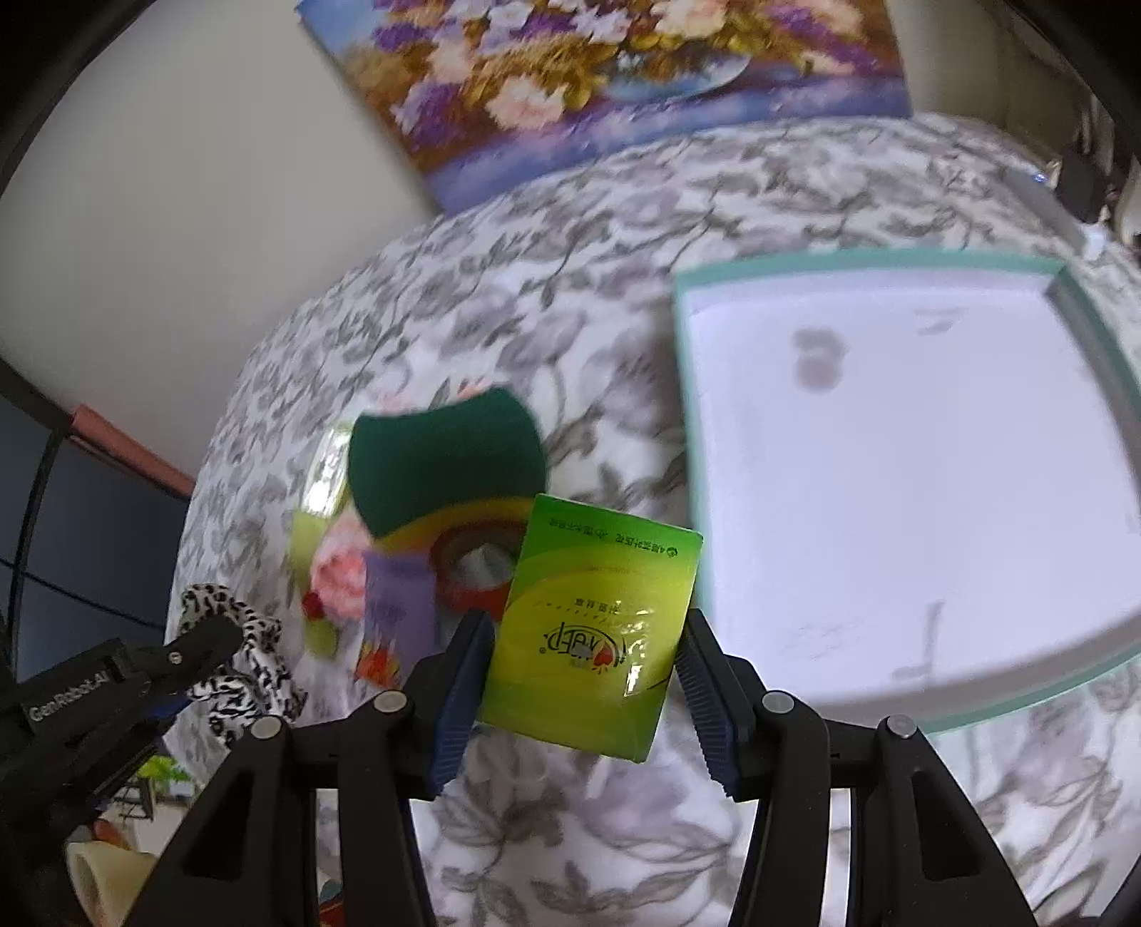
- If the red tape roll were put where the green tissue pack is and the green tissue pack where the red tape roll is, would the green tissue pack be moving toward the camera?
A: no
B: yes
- A: no
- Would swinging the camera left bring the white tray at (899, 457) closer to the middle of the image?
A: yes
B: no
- B: no
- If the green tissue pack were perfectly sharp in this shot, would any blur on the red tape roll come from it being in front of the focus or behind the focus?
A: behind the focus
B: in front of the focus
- A: behind the focus
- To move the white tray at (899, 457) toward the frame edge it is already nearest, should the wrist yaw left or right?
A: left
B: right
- A: left
